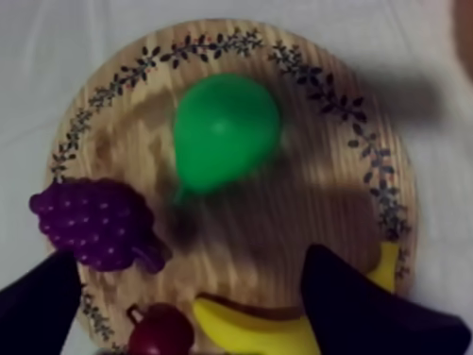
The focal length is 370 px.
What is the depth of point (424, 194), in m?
0.211
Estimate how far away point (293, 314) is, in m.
0.245
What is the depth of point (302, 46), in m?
0.222
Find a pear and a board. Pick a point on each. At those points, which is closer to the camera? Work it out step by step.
Pear: at (225, 132), depth ≈ 19.9 cm
Board: at (322, 189), depth ≈ 23.0 cm
Compare the depths: 19.9 < 23.0
Closer: pear
